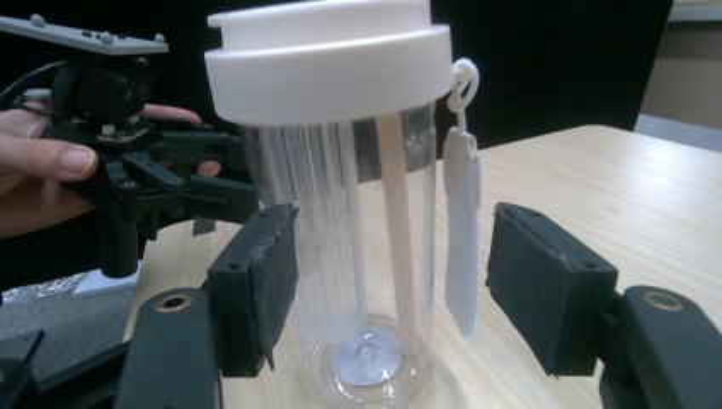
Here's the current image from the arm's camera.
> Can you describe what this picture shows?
A clear bottle with a white lid and a hanging strap stands on a light wooden table between two black gripper jaws, while a hand holds another black device at the left.
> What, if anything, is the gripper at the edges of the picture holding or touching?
It does not appear to be holding anything; its jaws are open on either side of the object between them.
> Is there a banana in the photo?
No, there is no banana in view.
> How far does the camera sit from the point at <118, 200>? Roughly is fine.
19 centimetres.
> Guess how far the white round lid at <332, 53> is from the lens. Roughly is fine.
10 centimetres.
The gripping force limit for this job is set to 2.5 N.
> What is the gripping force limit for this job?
2.5 N
